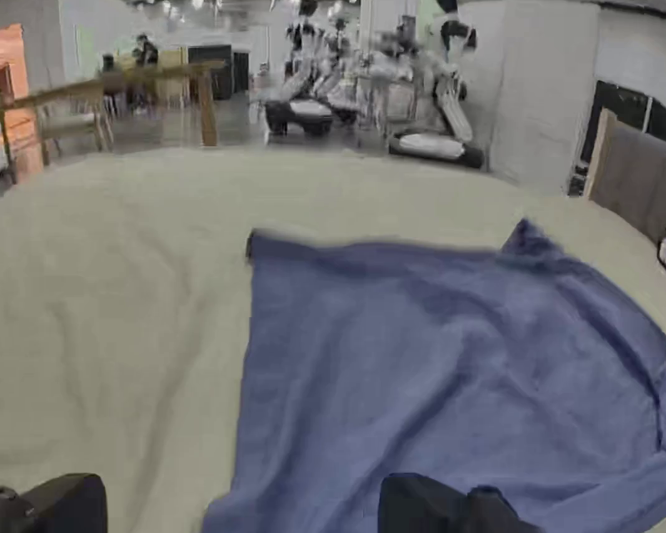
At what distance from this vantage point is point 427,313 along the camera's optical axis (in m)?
0.392

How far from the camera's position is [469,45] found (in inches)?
86.67

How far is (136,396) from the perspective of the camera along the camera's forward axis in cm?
24.1

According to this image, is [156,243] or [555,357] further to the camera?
[156,243]

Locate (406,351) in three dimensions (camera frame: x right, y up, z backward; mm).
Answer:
(72, -79, -335)

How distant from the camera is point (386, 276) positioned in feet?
1.442

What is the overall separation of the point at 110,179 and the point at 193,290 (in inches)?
23.12

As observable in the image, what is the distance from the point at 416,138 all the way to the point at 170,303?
8.316 feet

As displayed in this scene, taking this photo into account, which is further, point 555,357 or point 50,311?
point 555,357

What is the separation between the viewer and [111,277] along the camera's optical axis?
15.06 inches

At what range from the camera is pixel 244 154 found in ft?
3.236

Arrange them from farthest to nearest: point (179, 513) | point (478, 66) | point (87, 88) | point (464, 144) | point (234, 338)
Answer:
point (478, 66) > point (464, 144) > point (87, 88) > point (234, 338) > point (179, 513)

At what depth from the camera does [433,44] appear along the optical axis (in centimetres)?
230.2

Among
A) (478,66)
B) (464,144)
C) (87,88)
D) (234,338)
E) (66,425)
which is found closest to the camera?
(66,425)

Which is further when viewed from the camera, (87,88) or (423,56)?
(423,56)

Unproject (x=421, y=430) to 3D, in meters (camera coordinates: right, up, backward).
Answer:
(0.075, -0.125, -0.258)

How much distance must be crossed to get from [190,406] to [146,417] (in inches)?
1.43

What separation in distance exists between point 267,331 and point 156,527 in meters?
0.205

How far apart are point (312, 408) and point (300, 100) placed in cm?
392.6

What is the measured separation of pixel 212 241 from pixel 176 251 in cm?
5.6

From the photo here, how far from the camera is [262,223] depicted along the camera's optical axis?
0.560 metres

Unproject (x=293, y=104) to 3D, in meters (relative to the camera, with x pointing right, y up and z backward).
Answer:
(-0.334, 1.695, -3.503)

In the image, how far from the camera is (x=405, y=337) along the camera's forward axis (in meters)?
0.353
